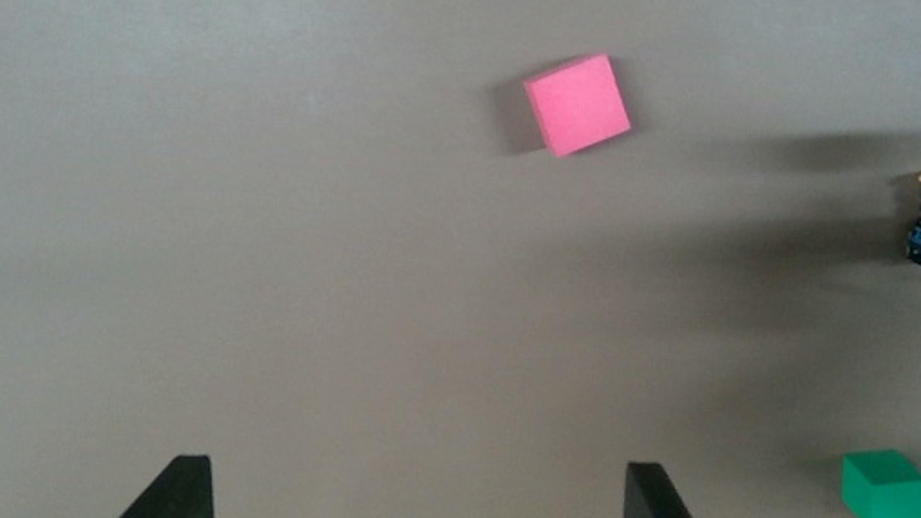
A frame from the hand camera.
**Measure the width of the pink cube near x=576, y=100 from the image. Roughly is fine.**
0.06m.

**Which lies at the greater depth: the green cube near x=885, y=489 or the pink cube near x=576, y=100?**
The green cube.

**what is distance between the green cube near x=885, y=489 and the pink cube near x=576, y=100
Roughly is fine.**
0.44m.

